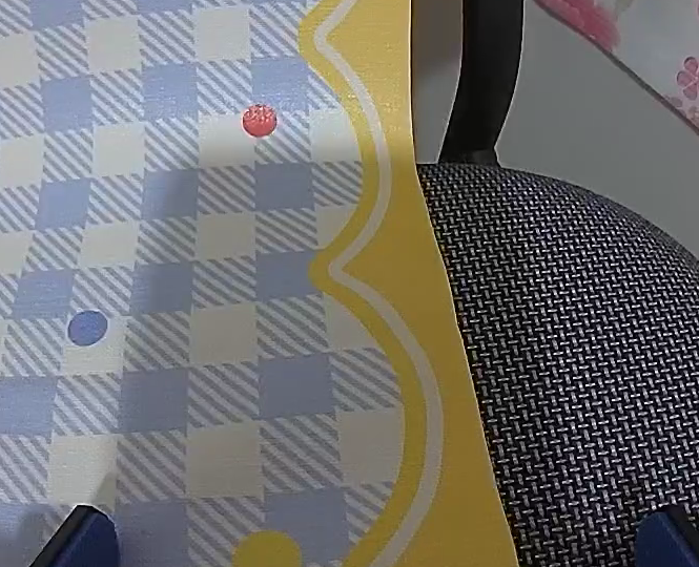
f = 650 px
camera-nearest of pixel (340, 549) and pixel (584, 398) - pixel (340, 549)
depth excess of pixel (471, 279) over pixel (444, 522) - 39mm
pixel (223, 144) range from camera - 177mm
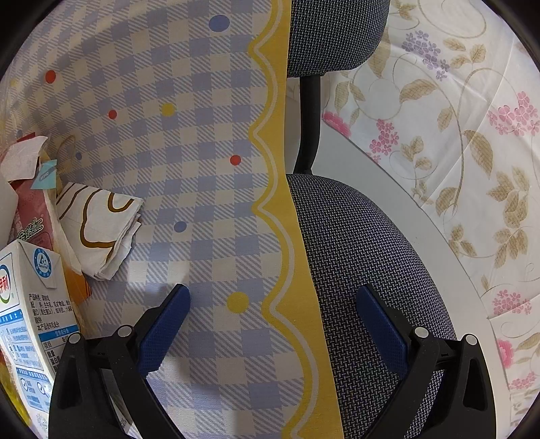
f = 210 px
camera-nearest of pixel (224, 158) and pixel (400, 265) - pixel (400, 265)
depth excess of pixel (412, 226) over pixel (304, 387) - 149mm
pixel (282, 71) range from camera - 128mm
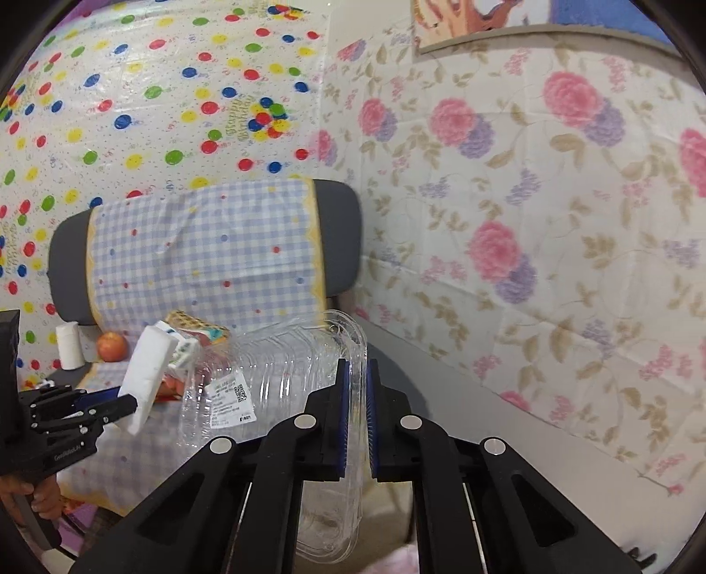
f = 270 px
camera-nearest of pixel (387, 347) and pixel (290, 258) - pixel (290, 258)
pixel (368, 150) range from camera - 641mm
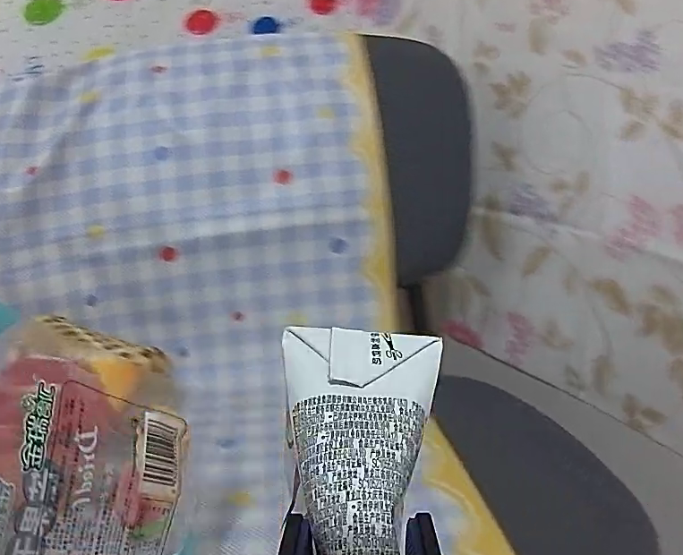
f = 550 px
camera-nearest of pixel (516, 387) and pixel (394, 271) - pixel (394, 271)
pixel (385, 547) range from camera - 99mm
